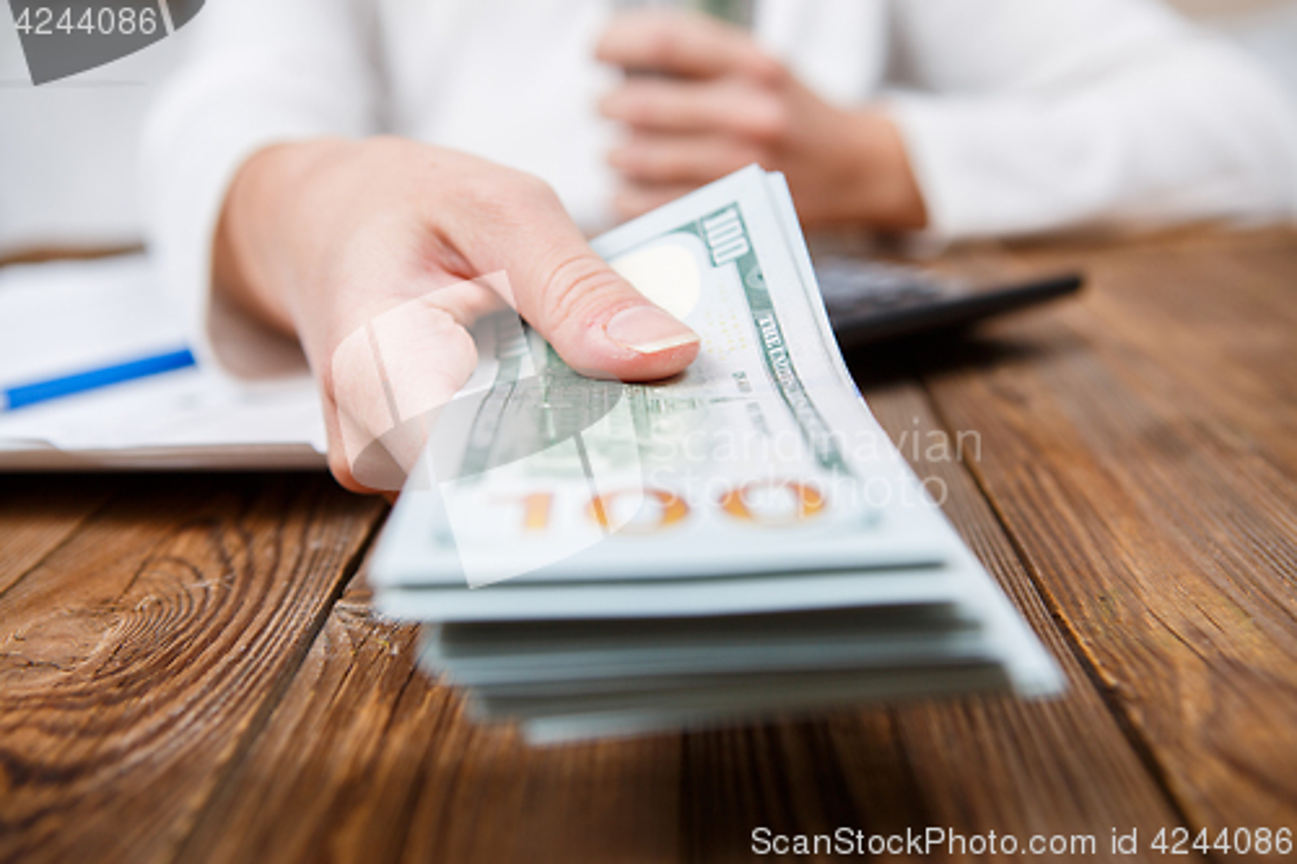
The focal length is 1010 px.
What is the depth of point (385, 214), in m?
0.191
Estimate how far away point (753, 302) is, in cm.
18.9
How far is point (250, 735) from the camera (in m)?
0.135
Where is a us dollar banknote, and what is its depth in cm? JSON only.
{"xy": [691, 517], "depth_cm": 12.9}
